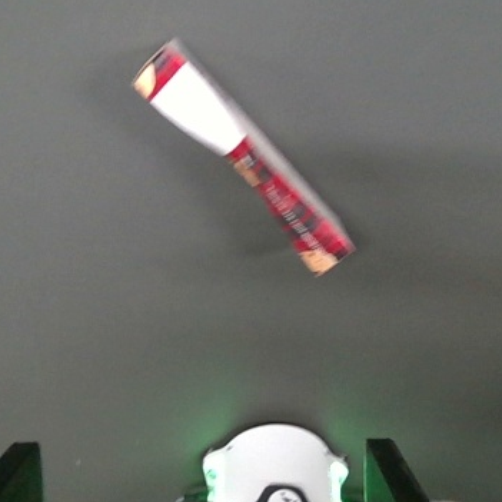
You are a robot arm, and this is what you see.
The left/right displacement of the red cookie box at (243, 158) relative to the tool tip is 2 cm to the right.
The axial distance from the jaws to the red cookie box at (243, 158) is 34 cm.
